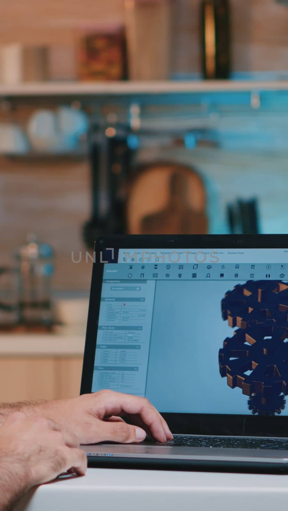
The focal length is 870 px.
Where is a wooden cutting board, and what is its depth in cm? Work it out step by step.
Pixel: (166, 201)
Edges: (127, 201), (205, 202)
Apparent size = √((205 - 127)² + (202 - 201)²) = 78 px
Actual size ≈ 23.0 cm
Distance = focal length × actual size / apparent size = 870 × 23.0 / 78 = 256.5 cm
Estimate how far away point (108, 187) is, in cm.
259.6
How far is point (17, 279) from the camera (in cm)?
252.4
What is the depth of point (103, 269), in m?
1.340
